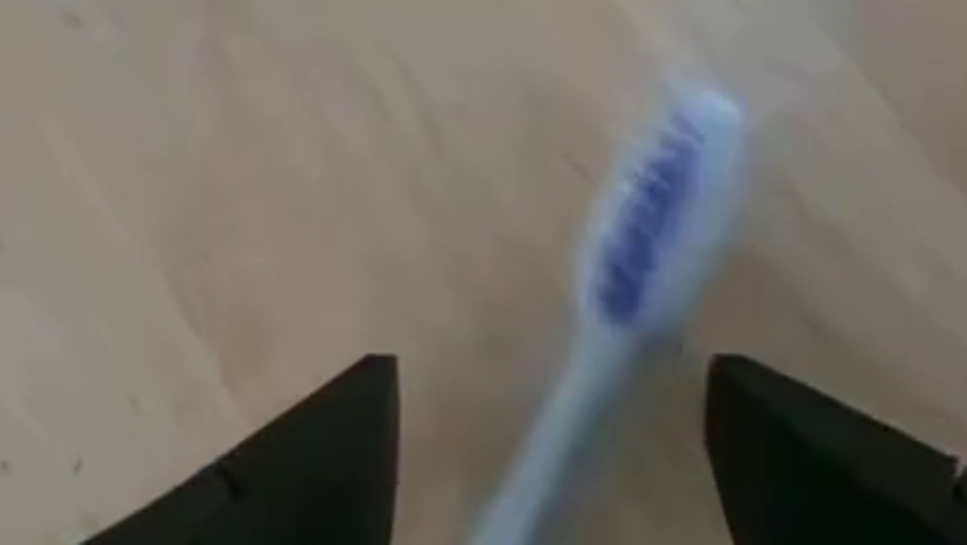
Give the lateral move that would center the gripper on the toothbrush near (667,209). Answer in m. Answer: right by 0.014
The toothbrush near (667,209) — how far ahead of the fingertips along the approach axis in m? Leave out the unit. Answer: 0.007
